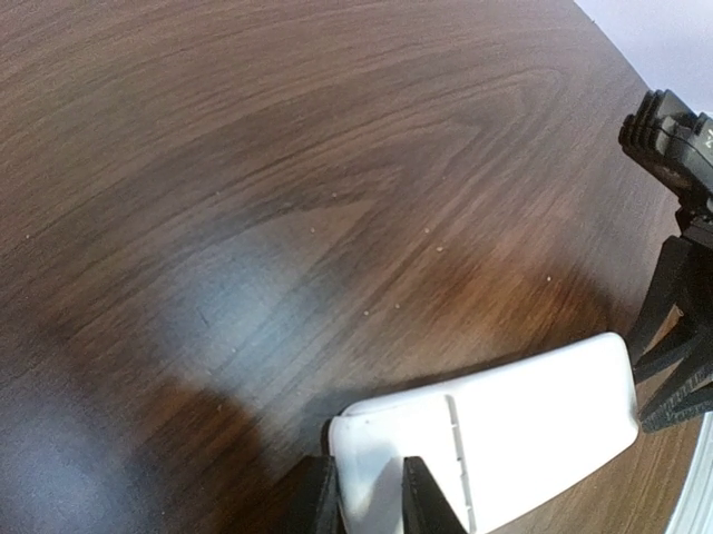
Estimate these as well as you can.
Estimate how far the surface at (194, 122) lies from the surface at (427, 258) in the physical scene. 10.1 centimeters
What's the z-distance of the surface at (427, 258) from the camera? 13.8 centimeters
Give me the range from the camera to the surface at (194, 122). 12.0 centimeters
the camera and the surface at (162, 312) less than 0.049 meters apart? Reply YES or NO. NO
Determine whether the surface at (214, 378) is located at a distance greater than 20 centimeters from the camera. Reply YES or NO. NO
